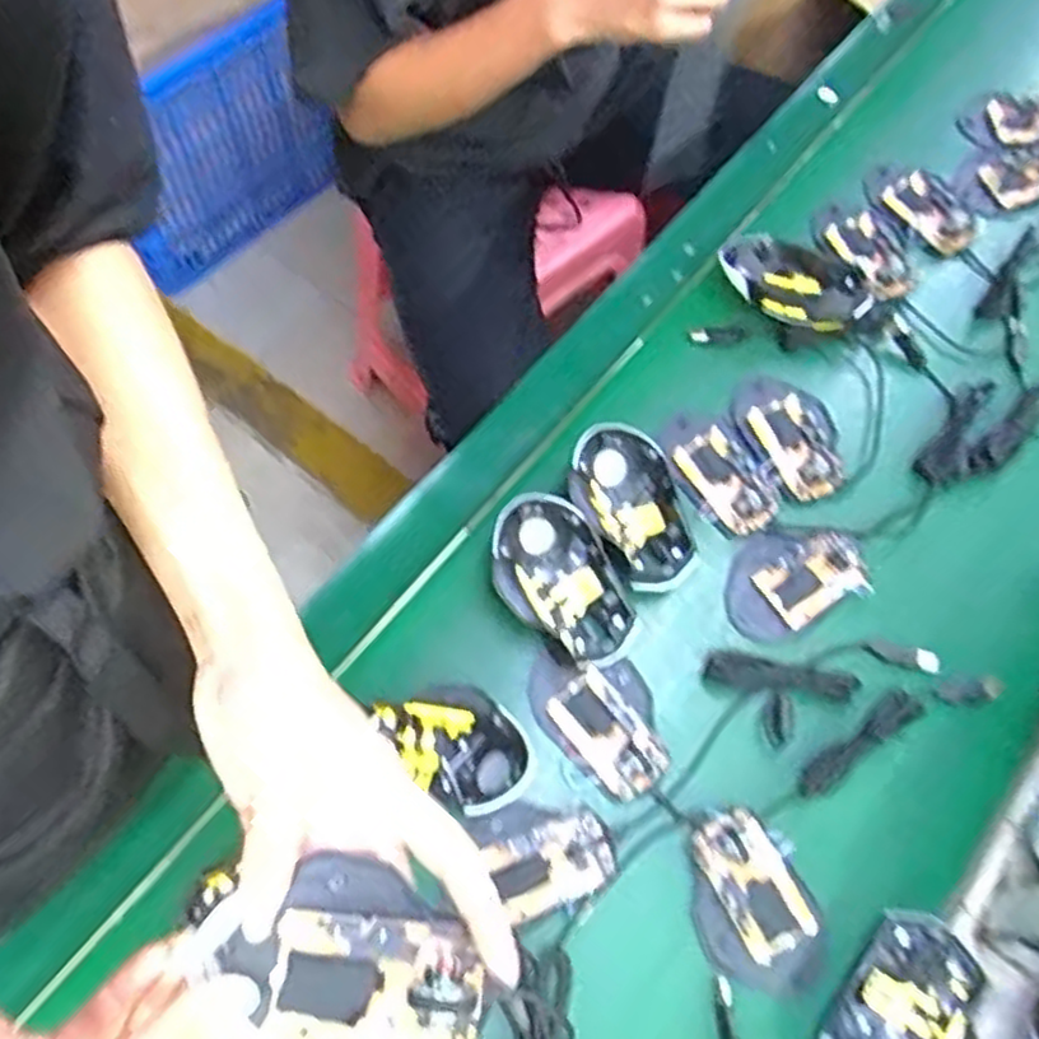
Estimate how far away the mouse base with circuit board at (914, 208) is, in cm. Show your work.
Edge pixels: (879, 170), (968, 249)
True size: about 10.6 cm
Apparent size = sqrt((968 - 879)^2 + (249 - 170)^2) = 119 px
Focal length: about 850 px
Distance = focal length * true size / apparent size = 850 * 10.6 / 119 = 75.7 cm
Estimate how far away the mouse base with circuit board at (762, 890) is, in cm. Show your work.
Edge pixels: (711, 811), (788, 991)
True size: about 12.1 cm
Apparent size = sqrt((788 - 711)^2 + (991 - 811)^2) = 196 px
Distance = focal length * true size / apparent size = 850 * 12.1 / 196 = 52.5 cm
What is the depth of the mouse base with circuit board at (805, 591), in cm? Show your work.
Edge pixels: (725, 585), (871, 586)
True size: about 10.5 cm
Apparent size = sqrt((871 - 725)^2 + (586 - 585)^2) = 146 px
Distance = focal length * true size / apparent size = 850 * 10.5 / 146 = 61.1 cm
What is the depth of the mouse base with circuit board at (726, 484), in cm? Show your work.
Edge pixels: (675, 419), (758, 532)
True size: about 10.6 cm
Apparent size = sqrt((758 - 675)^2 + (532 - 419)^2) = 140 px
Distance = focal length * true size / apparent size = 850 * 10.6 / 140 = 64.4 cm
